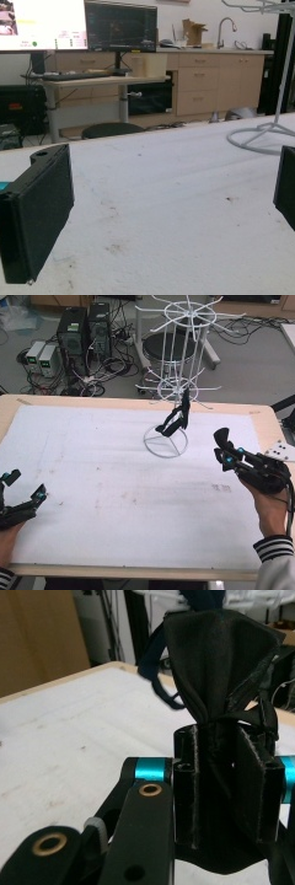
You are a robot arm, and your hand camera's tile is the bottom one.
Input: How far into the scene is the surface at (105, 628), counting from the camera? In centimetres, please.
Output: 229.5 cm.
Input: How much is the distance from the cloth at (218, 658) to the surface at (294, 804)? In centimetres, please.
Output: 6.2 cm.
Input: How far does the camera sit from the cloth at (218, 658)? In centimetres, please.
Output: 10.2 cm.
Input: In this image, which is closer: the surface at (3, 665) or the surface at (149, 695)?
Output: The surface at (149, 695).
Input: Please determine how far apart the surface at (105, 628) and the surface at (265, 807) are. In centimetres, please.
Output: 243.6 cm.
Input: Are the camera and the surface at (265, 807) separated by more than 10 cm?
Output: No.
